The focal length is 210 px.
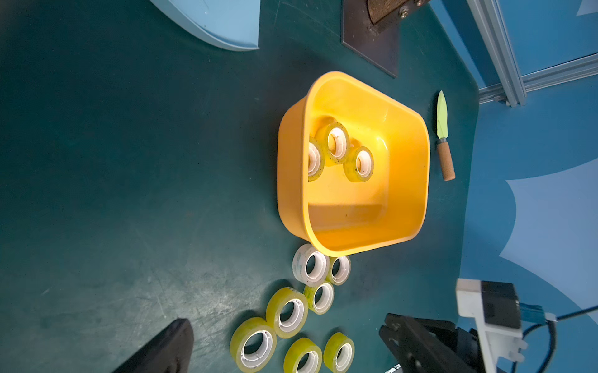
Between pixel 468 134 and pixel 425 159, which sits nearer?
pixel 425 159

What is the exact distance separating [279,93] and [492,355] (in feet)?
1.059

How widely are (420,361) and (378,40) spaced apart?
38.2cm

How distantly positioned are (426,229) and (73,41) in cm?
57.9

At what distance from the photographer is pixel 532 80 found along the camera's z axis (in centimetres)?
57.0

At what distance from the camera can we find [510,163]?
1.973 feet

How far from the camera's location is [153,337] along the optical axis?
0.558ft

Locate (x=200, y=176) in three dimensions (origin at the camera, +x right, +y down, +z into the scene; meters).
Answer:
(-0.084, -0.018, 0.184)

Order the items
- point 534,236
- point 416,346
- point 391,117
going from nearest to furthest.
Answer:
point 416,346
point 391,117
point 534,236

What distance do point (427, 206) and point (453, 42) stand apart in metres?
0.372

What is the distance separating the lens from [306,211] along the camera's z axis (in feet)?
0.572

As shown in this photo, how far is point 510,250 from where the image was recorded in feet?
1.931

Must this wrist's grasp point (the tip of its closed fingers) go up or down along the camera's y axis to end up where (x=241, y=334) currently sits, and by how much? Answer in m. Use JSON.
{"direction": "down", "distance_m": 0.075}

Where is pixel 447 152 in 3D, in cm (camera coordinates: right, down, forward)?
(33.7, -9.7, 46.2)

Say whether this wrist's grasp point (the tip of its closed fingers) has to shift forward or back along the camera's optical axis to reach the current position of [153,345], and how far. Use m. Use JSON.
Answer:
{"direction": "back", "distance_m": 0.021}

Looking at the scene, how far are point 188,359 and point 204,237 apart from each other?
0.111 meters

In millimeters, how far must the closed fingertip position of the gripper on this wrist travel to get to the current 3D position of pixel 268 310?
151

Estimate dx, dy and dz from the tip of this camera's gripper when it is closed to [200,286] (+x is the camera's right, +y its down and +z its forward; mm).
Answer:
(-86, 23, 95)

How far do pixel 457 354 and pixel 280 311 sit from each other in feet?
0.659

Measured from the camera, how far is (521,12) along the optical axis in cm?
43.1

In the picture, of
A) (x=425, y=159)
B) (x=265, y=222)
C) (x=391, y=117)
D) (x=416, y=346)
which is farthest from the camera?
(x=425, y=159)

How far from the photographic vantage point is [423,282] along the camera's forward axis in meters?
0.479

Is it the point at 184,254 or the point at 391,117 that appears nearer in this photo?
the point at 184,254

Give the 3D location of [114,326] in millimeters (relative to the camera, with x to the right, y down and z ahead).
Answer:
(-135, 88, 155)

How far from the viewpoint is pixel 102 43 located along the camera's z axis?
143mm

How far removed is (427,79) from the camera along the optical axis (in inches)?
16.97

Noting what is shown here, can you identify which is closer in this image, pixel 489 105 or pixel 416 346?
pixel 416 346
